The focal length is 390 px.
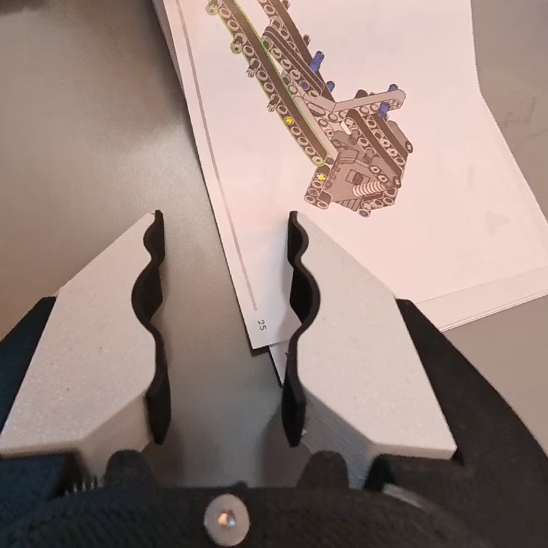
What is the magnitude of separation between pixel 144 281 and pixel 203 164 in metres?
0.076

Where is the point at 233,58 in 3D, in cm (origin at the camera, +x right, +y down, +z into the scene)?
(-1.8, -9.3, 16.0)

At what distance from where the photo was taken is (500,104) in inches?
7.25

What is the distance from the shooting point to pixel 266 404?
0.479 ft

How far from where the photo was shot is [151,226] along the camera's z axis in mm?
116

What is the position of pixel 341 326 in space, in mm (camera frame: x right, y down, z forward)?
(14, 11, 87)

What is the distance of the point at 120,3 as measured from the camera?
161 millimetres

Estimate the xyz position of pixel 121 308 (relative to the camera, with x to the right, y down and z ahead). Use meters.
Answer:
(-0.035, 0.008, 0.085)

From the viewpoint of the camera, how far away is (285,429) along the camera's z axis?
0.142 metres

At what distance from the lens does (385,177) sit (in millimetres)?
169

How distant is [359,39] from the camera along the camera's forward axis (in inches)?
6.76

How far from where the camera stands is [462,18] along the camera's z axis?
0.596ft

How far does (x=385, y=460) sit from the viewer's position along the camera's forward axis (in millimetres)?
66
